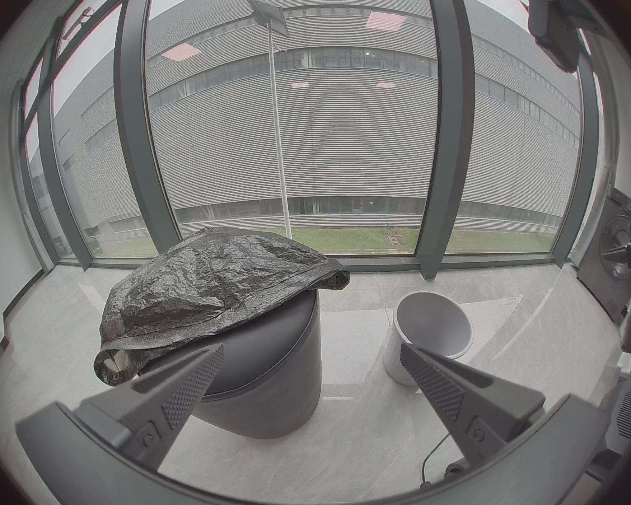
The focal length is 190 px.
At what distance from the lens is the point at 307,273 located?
24.0cm

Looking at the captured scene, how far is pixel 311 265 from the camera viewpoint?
0.252m

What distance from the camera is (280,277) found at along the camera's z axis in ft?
0.768

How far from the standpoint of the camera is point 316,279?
0.233 metres

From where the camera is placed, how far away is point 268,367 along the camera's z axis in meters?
0.166

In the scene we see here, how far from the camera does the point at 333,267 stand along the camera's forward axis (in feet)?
0.823

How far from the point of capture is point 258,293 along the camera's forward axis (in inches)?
8.49

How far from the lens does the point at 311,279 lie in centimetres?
23.2

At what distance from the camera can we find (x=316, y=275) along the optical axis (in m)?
0.237
